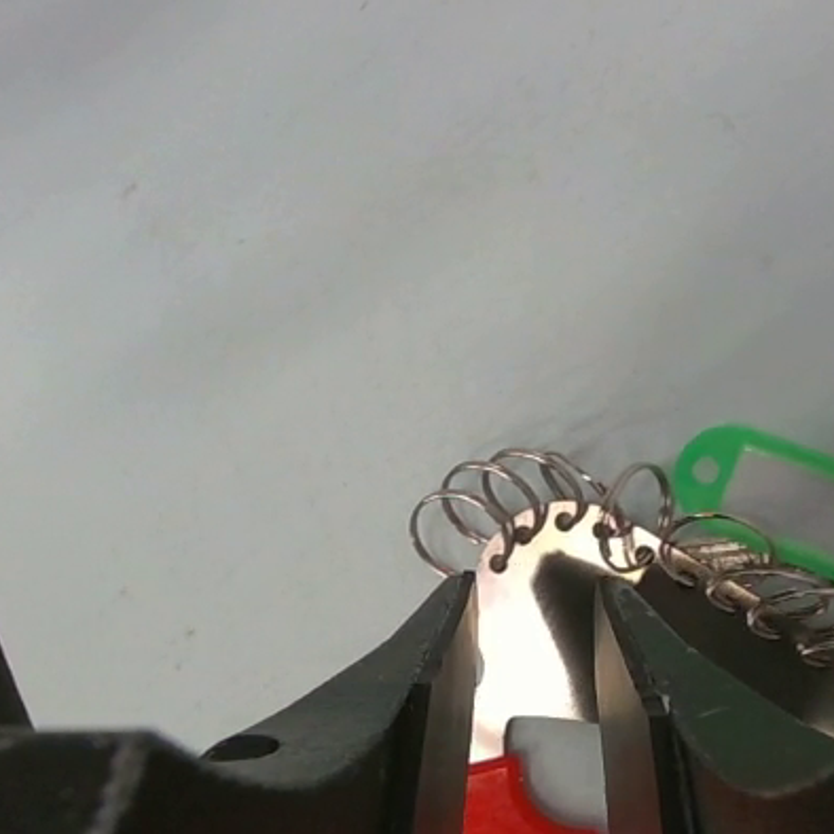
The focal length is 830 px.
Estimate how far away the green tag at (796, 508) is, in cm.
17.0
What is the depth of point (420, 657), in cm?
10.4
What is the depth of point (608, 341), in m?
0.180
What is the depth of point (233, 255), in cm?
20.9
